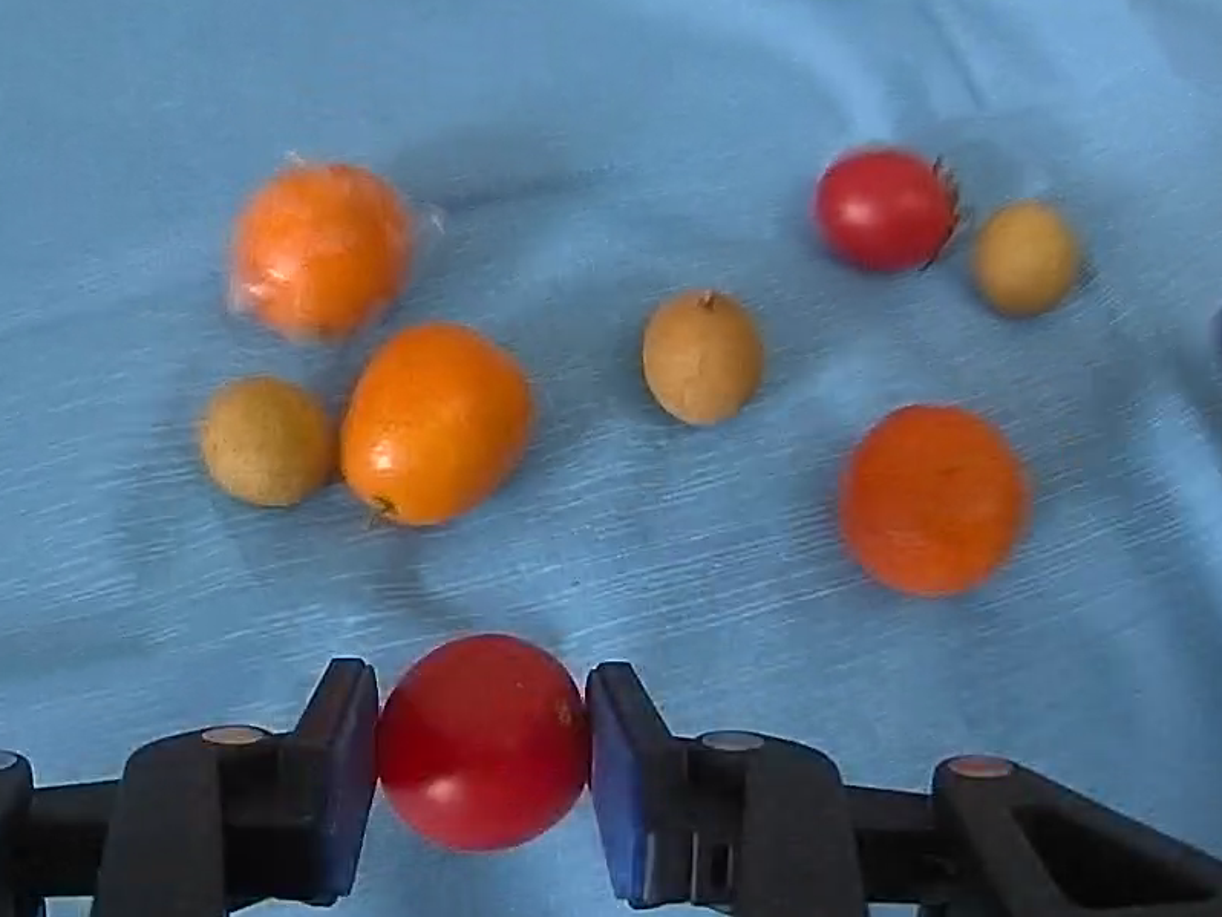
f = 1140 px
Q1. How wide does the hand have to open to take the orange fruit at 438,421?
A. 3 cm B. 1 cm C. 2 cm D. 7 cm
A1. A

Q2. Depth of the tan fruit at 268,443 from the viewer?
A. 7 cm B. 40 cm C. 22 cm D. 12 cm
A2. C

